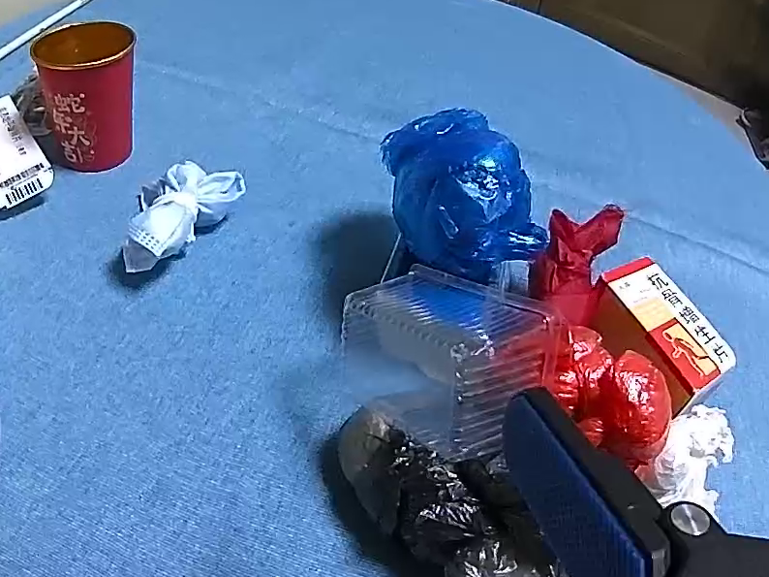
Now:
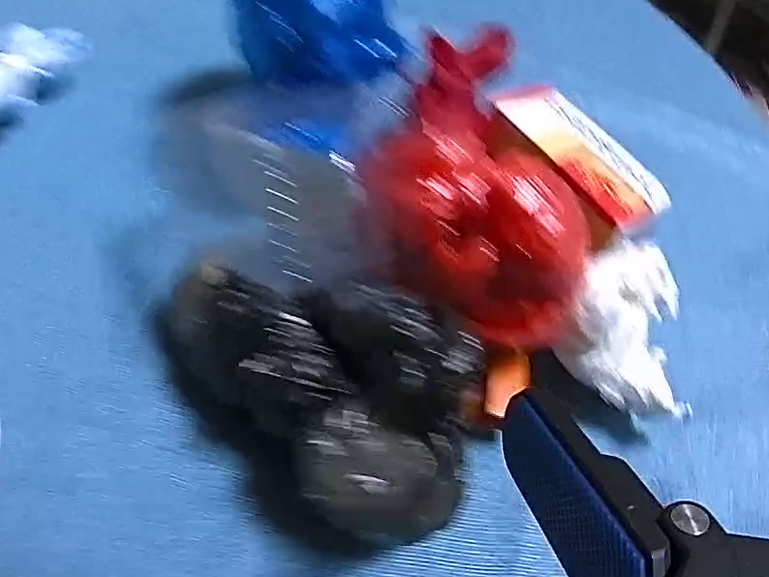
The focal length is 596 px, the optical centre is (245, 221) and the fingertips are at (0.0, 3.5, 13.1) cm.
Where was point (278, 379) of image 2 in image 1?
[440, 523]
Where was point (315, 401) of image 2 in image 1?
[464, 539]
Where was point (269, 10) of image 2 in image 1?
[438, 204]
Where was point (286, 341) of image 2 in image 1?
[447, 494]
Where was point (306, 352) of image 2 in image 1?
[460, 502]
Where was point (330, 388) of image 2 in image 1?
[476, 529]
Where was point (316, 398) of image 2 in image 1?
[466, 536]
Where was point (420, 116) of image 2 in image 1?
[549, 296]
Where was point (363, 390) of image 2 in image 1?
[499, 531]
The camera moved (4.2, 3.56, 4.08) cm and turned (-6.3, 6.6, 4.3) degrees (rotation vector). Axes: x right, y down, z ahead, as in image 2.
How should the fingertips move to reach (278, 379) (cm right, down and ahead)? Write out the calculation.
Same point in image 1: (440, 523)
Lens distortion: too large to triangulate
Depth by eye ≈ 14.8 cm
Right of the camera = (x - centre x) * depth / focal length = (278 - 245) * 14.8 / 596 = 0.8 cm
Down from the camera = (y - centre y) * depth / focal length = (379 - 221) * 14.8 / 596 = 3.9 cm
From the fingertips = (right, down, depth) - fingertips = (0.8, 3.9, 14.8) - (0.0, 3.5, 13.1) = (0.8, 0.4, 1.7) cm
If I closed now, would that point be between the fingertips? no
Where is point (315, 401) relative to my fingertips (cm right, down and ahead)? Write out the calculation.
Same point in image 1: (464, 539)
Lens distortion: too large to triangulate
Depth by eye ≈ 14.6 cm
Right of the camera ≈ 1.8 cm
Down from the camera ≈ 4.6 cm
From the fingertips = (right, down, depth) - fingertips = (1.8, 4.6, 14.6) - (0.0, 3.5, 13.1) = (1.8, 1.1, 1.5) cm
If I closed now, would that point be between the fingertips? maybe
